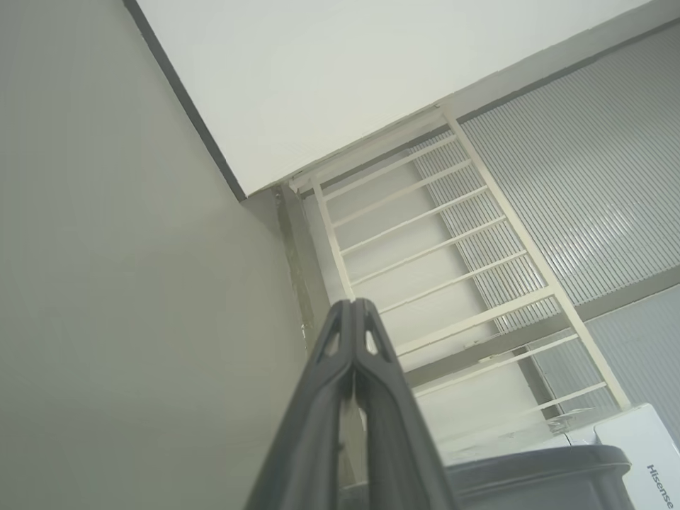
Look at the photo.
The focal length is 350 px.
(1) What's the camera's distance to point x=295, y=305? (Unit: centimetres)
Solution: 146.7 centimetres or so.
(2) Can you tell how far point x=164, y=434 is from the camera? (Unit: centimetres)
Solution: Depth: 66.8 centimetres.
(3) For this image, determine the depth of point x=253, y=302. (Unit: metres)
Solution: Roughly 1.167 metres from the viewpoint.
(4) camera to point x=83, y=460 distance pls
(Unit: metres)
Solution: Estimated at 0.527 metres.
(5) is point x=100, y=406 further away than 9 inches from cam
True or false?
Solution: true
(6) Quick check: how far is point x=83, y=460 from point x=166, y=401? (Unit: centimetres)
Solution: I get 17.9 centimetres.
